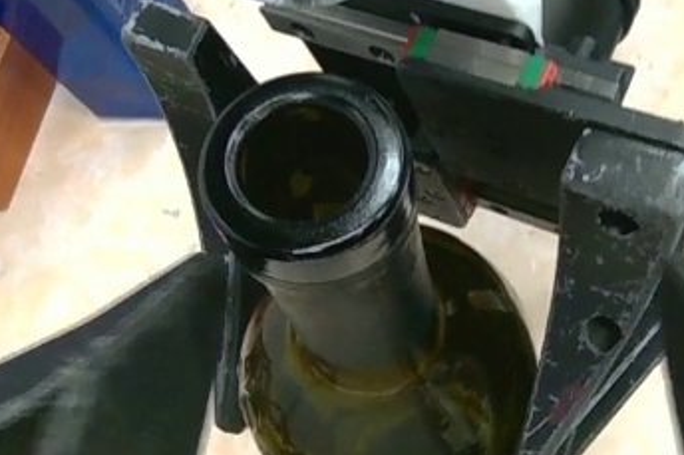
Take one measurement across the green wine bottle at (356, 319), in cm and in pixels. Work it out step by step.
Real span ≈ 6.5 cm
Opposite edges: (245, 341), (507, 290)
Span in the image = √((507 - 245)² + (341 - 290)²) = 267 px
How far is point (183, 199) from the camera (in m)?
0.46
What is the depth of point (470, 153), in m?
0.19
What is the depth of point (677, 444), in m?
0.37
